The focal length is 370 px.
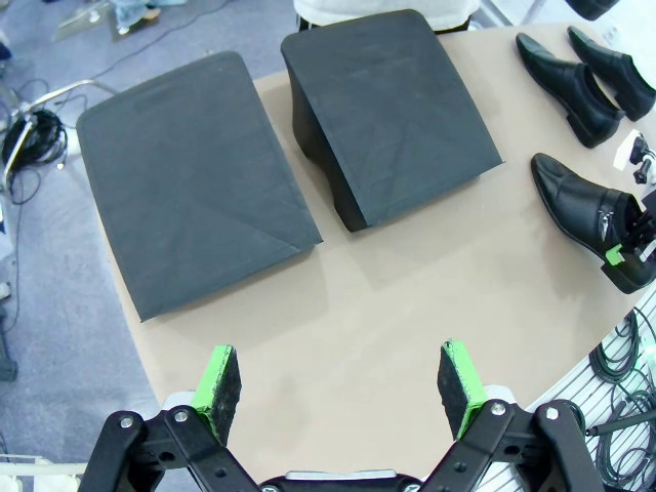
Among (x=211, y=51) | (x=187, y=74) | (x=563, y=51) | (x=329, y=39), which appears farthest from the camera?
(x=211, y=51)

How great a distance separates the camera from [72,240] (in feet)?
4.17

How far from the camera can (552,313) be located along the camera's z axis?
1.504 ft

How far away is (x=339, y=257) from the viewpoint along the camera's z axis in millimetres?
453

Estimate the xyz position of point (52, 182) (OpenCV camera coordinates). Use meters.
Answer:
(-1.239, -0.303, 1.328)

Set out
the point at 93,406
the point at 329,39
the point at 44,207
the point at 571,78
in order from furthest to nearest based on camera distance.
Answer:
the point at 44,207, the point at 93,406, the point at 571,78, the point at 329,39

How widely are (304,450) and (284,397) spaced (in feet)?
0.23

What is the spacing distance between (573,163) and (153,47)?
1.93m

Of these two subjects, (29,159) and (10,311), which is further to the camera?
(29,159)

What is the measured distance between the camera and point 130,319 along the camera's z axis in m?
0.41

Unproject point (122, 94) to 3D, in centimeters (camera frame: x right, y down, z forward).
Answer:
(-23.3, -17.6, 35.0)

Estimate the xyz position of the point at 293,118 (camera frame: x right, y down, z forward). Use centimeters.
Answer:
(-4.4, -17.4, 46.7)

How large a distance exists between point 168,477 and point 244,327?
1.08 m

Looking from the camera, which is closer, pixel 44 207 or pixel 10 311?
pixel 10 311

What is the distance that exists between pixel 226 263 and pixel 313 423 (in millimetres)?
208

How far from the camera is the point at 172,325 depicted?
1.352 feet

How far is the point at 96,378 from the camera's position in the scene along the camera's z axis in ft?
3.75

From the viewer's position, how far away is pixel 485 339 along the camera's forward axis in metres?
0.44

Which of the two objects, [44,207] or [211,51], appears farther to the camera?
[211,51]

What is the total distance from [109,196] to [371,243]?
0.32 metres

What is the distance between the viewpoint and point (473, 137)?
1.441 feet

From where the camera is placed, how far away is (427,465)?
0.39 meters

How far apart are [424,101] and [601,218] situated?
29.7cm
